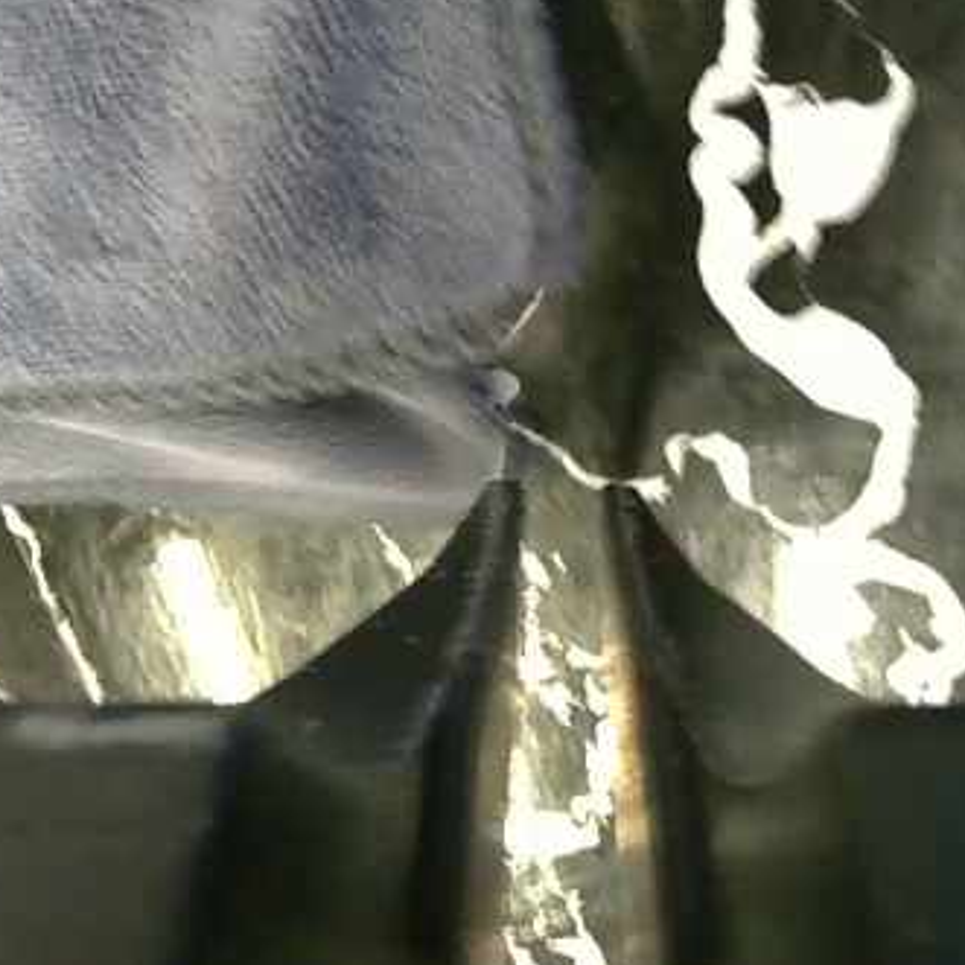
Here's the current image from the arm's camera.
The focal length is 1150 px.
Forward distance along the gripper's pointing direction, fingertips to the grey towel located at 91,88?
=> about 0.021 metres
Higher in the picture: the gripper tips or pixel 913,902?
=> the gripper tips
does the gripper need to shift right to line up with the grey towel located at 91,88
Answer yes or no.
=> no
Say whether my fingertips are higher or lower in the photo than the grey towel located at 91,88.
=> lower
